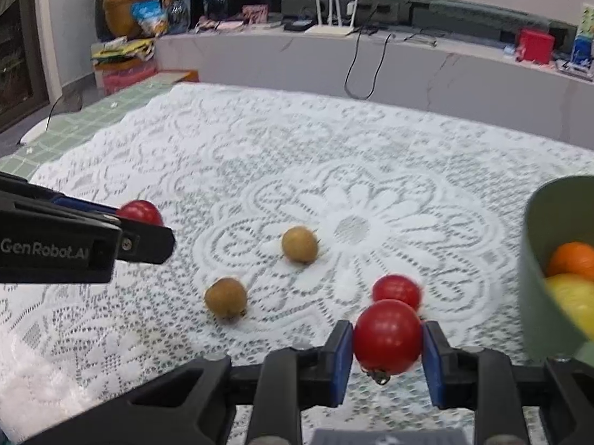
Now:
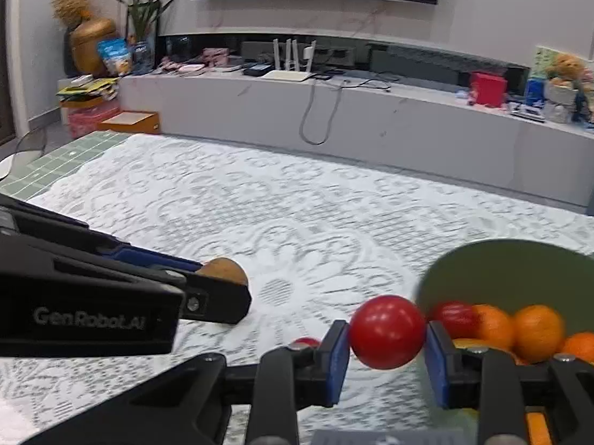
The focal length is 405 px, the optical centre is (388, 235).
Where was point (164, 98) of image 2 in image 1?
[203, 56]
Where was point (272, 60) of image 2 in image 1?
[314, 16]
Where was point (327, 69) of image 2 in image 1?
[370, 25]
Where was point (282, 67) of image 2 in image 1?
[324, 22]
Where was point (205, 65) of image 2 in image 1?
[244, 23]
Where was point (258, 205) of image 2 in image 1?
[322, 145]
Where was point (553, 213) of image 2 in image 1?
out of view
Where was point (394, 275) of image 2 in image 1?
[474, 215]
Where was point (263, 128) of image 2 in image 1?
[306, 83]
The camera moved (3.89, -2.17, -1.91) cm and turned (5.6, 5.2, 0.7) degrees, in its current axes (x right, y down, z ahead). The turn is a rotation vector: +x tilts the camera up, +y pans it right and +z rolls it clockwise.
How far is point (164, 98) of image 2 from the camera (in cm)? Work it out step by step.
Match in image 1: (203, 56)
Lens distortion: too large to triangulate
Depth ≈ 169.6 cm
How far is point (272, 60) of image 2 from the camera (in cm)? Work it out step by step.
Match in image 1: (314, 16)
Lens distortion: too large to triangulate
Depth ≈ 173.3 cm
